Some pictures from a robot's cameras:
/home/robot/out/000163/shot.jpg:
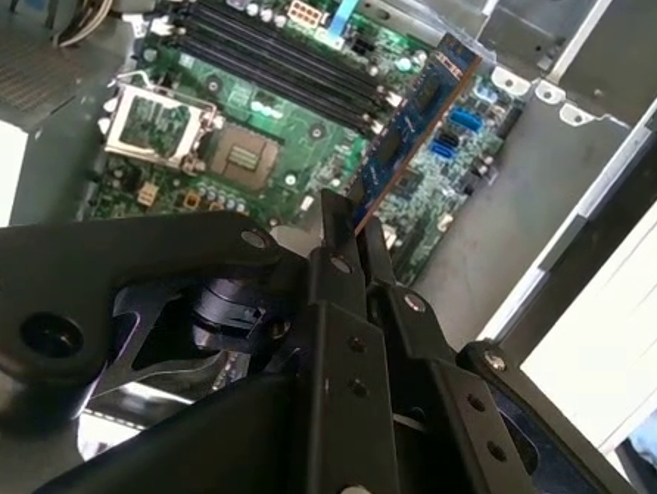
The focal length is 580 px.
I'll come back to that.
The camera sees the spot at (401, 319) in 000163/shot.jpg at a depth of 11.7 centimetres.
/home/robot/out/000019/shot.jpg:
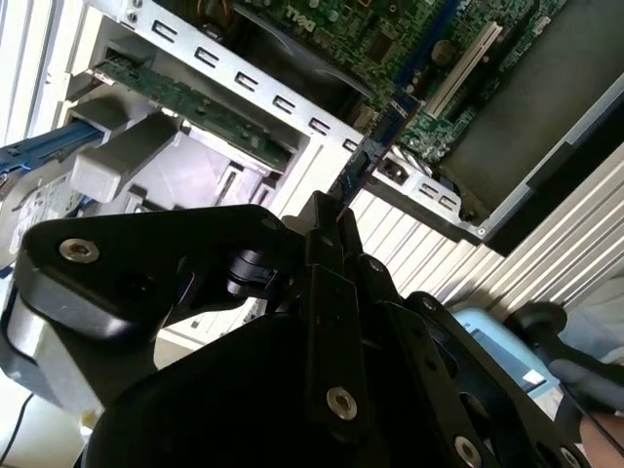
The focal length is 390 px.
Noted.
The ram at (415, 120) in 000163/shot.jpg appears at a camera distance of 14.9 centimetres.
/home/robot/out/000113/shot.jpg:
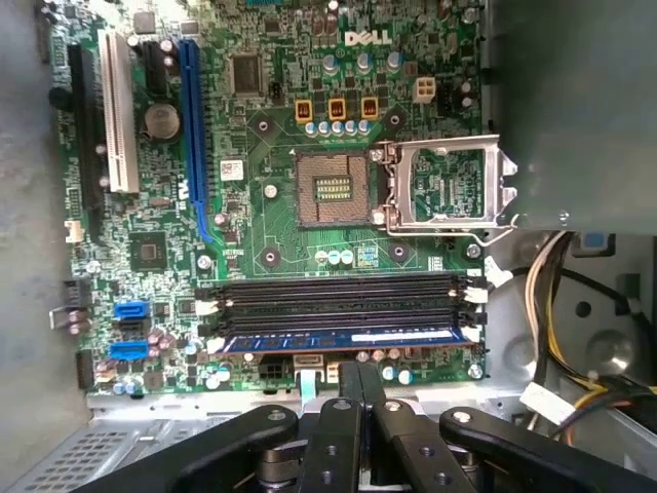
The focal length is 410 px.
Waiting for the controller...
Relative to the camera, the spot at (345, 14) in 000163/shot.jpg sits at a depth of 34.4 centimetres.
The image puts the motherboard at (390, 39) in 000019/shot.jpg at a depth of 32.5 centimetres.
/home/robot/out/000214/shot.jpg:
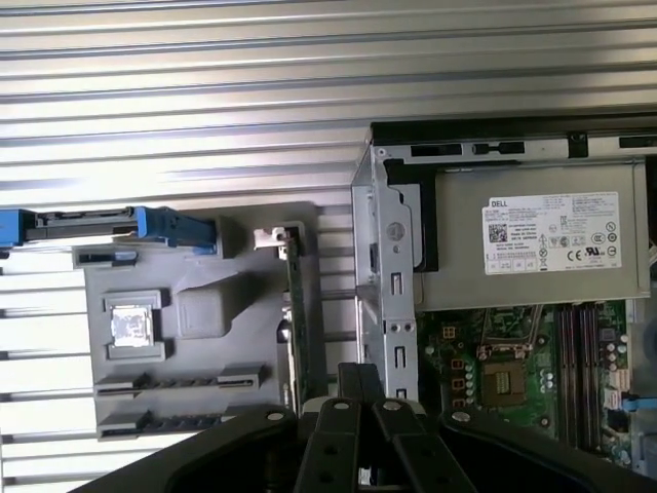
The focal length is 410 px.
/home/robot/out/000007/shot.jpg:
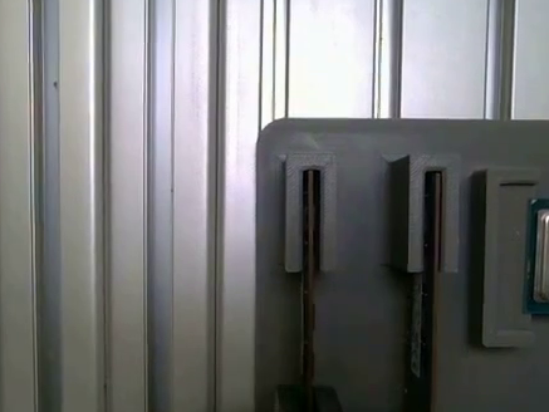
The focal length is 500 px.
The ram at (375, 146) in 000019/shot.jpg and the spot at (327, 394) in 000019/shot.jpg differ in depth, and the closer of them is the spot at (327, 394) in 000019/shot.jpg.
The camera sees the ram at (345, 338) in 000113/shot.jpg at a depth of 22.3 centimetres.
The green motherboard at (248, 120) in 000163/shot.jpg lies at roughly 39.1 centimetres from the camera.
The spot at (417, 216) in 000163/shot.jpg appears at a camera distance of 42.8 centimetres.
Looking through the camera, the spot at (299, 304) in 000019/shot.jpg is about 9.0 centimetres away.
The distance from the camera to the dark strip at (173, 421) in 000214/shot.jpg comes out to 37.2 centimetres.
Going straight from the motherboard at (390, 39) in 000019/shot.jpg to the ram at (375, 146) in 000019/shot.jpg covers 22.6 centimetres.
